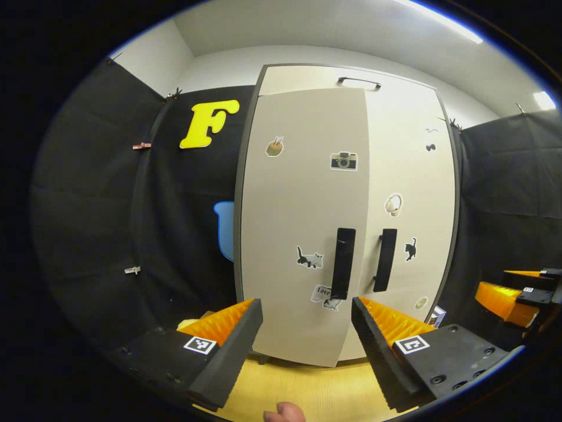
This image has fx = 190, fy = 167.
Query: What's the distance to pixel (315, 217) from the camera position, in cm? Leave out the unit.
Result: 33.6
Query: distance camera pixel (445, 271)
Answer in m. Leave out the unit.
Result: 0.301
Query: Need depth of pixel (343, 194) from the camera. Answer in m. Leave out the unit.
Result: 0.313
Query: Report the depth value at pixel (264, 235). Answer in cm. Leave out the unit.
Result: 38.3
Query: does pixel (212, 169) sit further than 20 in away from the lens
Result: Yes
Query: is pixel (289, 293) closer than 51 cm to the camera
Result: Yes
